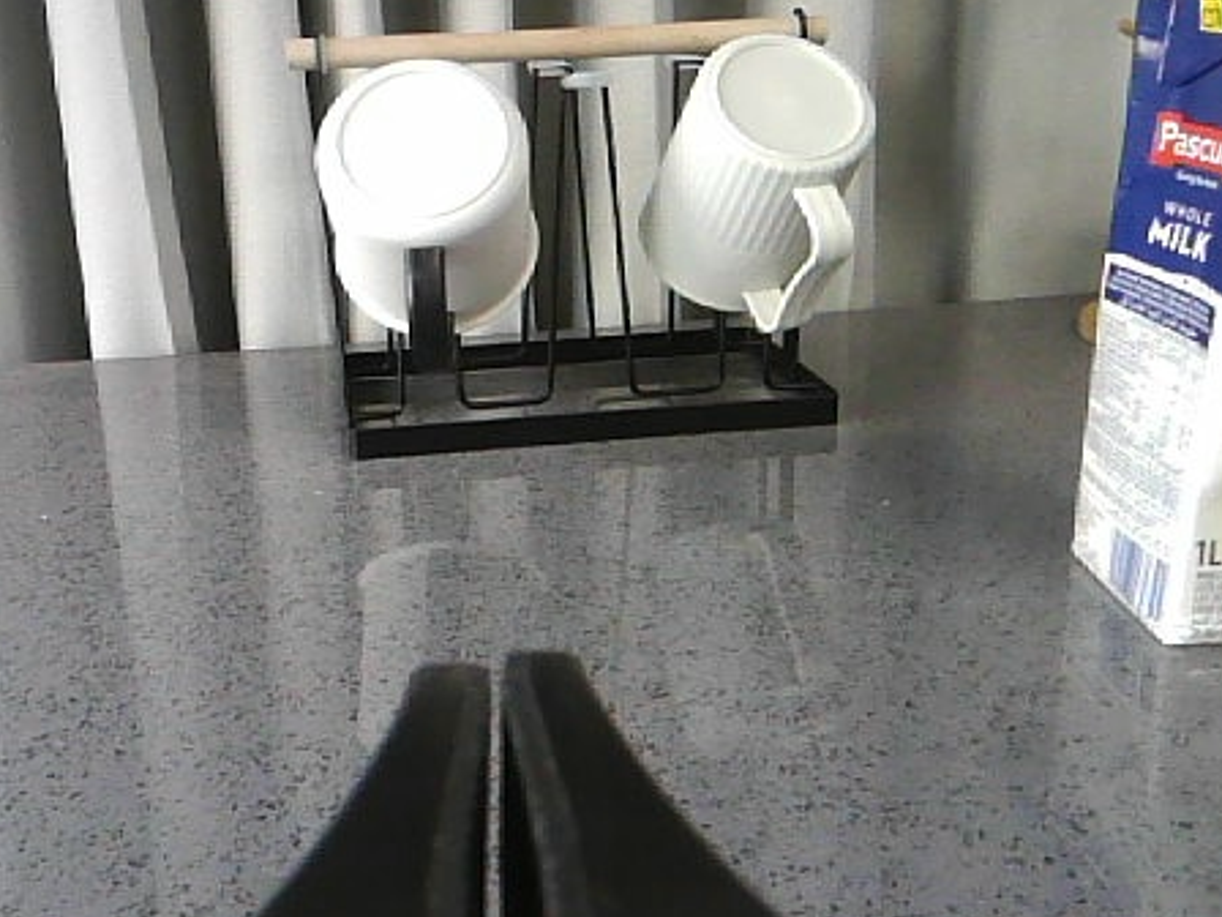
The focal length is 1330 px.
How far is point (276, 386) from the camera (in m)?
0.70
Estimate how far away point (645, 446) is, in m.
0.59
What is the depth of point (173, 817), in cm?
34.3
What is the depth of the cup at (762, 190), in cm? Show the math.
Actual size ≈ 11.7 cm
Edges: (714, 307), (822, 50)
Size in pixels = √((822 − 714)² + (307 − 50)²) = 279 px
Distance = focal length × actual size ÷ size in pixels = 1330 × 11.7 ÷ 279 = 55.8 cm
